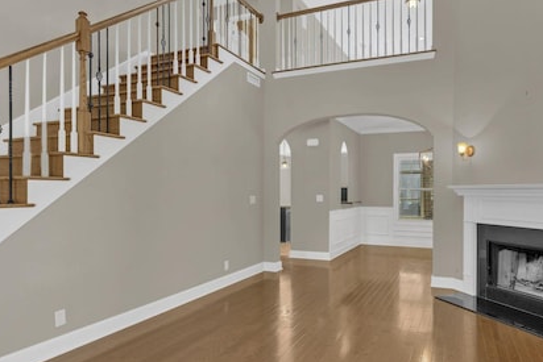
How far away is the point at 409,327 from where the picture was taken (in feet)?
11.1

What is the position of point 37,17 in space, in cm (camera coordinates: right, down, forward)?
(-246, -173, 433)

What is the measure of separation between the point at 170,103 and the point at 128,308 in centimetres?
213

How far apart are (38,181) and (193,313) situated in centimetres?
193

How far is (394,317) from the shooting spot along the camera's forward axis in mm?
3664

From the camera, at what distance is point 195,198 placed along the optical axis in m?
4.55

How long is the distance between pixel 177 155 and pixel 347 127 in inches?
190

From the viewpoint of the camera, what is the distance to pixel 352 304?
415 centimetres

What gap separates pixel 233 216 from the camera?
525cm

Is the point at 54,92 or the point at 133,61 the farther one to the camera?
the point at 133,61

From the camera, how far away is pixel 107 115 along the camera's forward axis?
11.5 ft

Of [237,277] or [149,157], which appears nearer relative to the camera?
[149,157]

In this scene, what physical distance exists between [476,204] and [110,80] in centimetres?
497

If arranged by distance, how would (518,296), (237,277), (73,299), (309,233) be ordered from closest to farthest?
(73,299) < (518,296) < (237,277) < (309,233)

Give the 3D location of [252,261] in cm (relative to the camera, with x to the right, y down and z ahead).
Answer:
(-26, 122, 567)

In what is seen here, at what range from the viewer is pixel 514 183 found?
398 centimetres

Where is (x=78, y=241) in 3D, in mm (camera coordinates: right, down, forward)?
(-1558, 503, 3212)

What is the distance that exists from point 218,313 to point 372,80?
370 centimetres

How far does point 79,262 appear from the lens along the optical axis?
3.23m

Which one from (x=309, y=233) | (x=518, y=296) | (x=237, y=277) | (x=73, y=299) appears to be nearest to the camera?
(x=73, y=299)

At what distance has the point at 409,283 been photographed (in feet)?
16.4

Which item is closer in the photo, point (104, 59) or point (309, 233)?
point (104, 59)

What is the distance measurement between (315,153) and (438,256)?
316 cm
